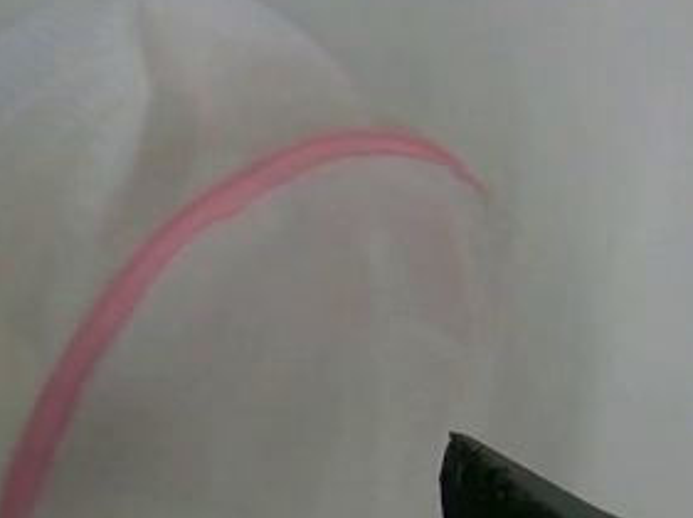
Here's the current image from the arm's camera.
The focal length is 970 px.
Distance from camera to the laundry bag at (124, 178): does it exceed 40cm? no
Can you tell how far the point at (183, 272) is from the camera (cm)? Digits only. 27.6
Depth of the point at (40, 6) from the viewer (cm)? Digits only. 27.5
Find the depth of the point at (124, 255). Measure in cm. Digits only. 26.9
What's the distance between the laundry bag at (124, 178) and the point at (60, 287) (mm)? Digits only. 36
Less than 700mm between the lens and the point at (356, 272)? yes
